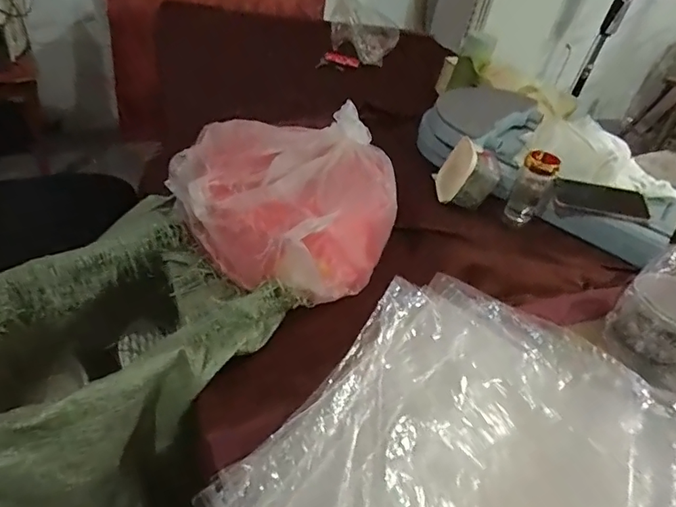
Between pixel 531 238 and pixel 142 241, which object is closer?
pixel 142 241

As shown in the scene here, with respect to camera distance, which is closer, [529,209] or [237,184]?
[237,184]

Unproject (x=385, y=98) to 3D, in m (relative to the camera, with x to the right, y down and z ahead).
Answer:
(0.124, -0.414, 1.297)

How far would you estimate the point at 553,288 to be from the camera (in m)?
0.738

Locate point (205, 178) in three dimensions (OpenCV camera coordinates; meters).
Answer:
(-0.157, -0.089, 0.563)

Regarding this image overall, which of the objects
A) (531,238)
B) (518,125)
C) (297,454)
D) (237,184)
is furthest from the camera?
(518,125)

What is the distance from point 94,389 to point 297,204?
0.954 ft

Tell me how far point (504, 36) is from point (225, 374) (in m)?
2.004

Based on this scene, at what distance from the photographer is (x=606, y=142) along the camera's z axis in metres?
0.850

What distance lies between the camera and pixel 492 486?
457 millimetres

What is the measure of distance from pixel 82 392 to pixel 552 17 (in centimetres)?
224.7

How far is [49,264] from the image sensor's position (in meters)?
0.637

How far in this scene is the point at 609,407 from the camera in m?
0.527

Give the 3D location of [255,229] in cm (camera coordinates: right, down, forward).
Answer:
(-9.7, -2.8, 55.9)

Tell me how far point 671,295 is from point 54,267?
2.727 ft

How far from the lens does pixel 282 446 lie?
44.5 cm

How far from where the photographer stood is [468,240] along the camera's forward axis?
77.8 centimetres

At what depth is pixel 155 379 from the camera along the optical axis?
1.667ft

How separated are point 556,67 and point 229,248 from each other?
2.373m

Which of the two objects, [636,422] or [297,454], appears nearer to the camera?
[297,454]

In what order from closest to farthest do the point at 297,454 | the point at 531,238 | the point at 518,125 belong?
the point at 297,454 → the point at 531,238 → the point at 518,125

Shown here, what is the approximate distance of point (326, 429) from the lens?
1.533 feet

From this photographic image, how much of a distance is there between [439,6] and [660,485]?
78.20 inches
